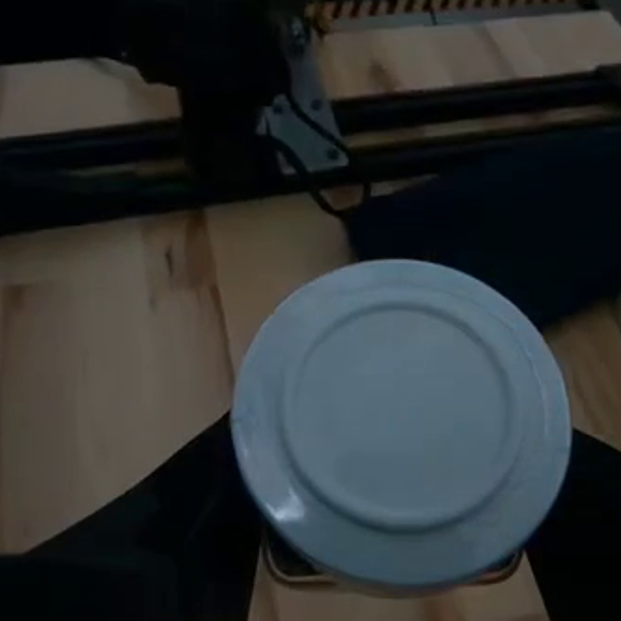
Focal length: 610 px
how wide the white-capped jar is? around 1.8 inches
